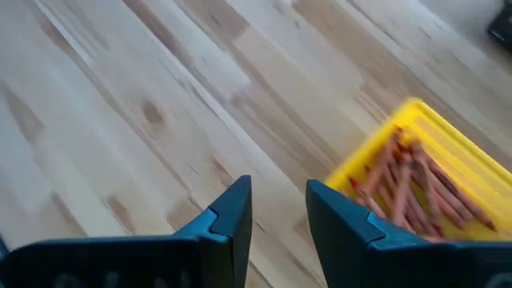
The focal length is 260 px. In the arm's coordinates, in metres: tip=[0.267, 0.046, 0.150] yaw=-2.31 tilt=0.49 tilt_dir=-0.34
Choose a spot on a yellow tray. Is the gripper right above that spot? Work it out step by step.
Yellow tray: pixel (482, 178)
Going straight down, the gripper lands at: (303, 175)
Gap right in the image ~ 0.144 m
Gap up in the image ~ 0.000 m
Image right, in the arm's axes = (cos(yaw), sin(yaw)) = (cos(-2.31), sin(-2.31)) = (-0.674, -0.739)
Image up, in the arm's axes = (-sin(yaw), cos(yaw)) = (0.739, -0.674)
Move = gap right * image right + gap up * image up = 0.144 * (-0.674, -0.739) + 0.000 * (0.739, -0.674) = (-0.097, -0.106) m
Goal = tip + move = (0.267, 0.046) + (-0.097, -0.106) = (0.170, -0.060) m
Length of the move = sqrt((-0.097)**2 + (-0.106)**2) = 0.144 m
Lined up (within 0.02 m)? 0.144 >= 0.02, so no
